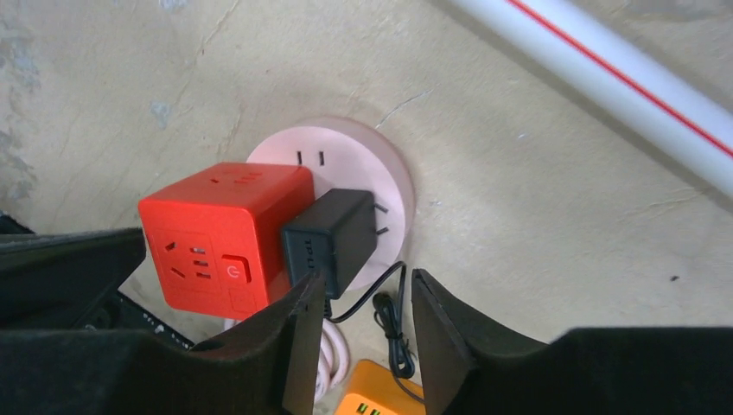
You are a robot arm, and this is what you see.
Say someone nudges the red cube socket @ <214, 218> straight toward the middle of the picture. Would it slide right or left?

right

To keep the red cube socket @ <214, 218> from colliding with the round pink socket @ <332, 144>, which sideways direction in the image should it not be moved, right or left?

right

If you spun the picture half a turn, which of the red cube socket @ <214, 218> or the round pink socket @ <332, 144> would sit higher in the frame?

the red cube socket

